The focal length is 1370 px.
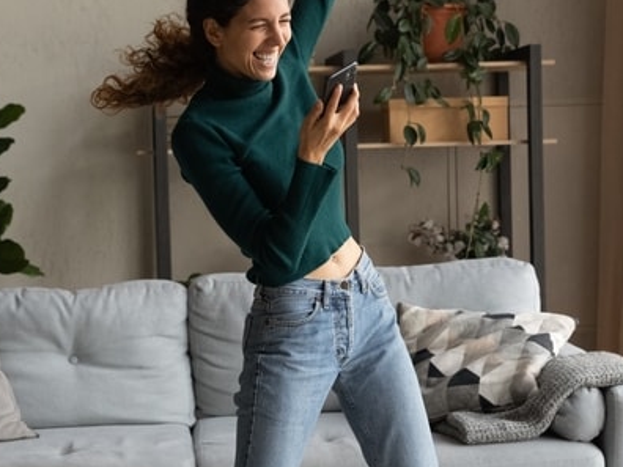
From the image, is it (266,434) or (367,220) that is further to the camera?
(367,220)

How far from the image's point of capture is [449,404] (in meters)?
3.25

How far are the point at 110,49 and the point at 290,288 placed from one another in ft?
7.93

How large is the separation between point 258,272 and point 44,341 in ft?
4.46

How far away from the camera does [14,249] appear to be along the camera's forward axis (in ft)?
13.8

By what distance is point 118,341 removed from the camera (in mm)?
3584

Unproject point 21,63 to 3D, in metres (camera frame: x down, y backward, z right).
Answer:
(-0.57, -4.55, -0.97)

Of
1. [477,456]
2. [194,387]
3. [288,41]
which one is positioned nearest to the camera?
[288,41]

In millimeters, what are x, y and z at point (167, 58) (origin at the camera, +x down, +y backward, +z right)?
(-310, -2423, -256)

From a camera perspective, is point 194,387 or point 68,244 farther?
point 68,244

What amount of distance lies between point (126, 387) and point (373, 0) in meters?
1.74

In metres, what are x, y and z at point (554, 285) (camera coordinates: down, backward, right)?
(0.18, -4.76, 0.83)

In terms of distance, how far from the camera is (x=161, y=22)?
2.55 metres

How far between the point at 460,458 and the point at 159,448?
680mm

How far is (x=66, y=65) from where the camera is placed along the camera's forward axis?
457 centimetres

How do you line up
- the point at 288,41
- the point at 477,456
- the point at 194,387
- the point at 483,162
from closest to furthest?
the point at 288,41
the point at 477,456
the point at 194,387
the point at 483,162

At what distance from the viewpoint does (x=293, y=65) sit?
8.04 feet

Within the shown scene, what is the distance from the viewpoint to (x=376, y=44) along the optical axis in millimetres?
4398

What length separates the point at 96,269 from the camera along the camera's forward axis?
4.61m

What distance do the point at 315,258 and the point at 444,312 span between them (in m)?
1.24

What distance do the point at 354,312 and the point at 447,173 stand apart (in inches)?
92.7

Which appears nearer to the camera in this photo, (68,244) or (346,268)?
(346,268)

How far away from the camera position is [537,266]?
431 centimetres
